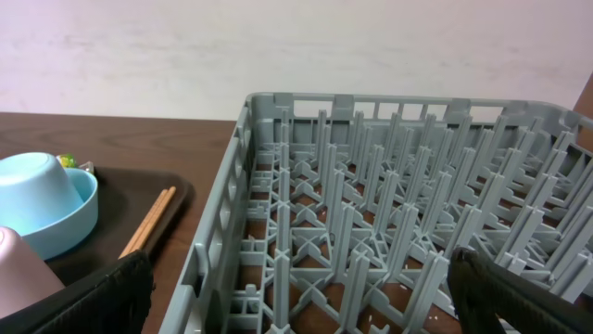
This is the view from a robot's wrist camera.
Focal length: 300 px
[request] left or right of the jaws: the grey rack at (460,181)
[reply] right
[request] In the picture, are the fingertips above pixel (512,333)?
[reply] yes
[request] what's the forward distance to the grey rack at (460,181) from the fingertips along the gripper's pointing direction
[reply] 27.2 centimeters
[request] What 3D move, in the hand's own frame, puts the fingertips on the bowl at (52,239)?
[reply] left: 23.3 centimeters; down: 11.2 centimeters; forward: 15.7 centimeters
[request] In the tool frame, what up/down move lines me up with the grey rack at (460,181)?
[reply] down: 10.7 centimeters
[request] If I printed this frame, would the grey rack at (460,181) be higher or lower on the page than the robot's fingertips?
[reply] higher
